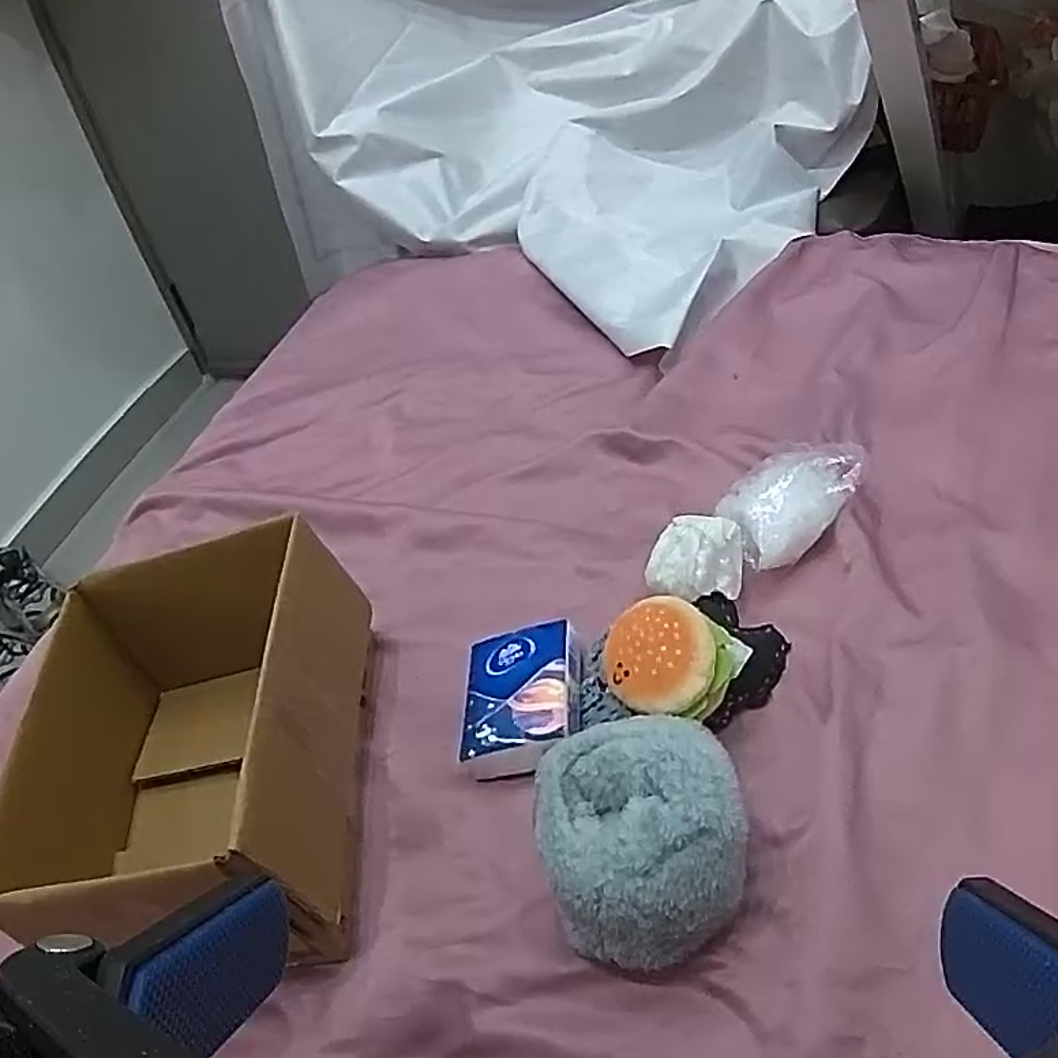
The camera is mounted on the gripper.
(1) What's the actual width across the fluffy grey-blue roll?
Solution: Something like 0.075m.
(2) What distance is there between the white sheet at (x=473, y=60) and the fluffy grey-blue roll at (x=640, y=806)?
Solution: About 0.861m.
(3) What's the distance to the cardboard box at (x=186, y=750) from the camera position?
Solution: 0.541m or so.
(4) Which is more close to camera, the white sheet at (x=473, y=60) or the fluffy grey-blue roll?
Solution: The fluffy grey-blue roll is nearer the lens.
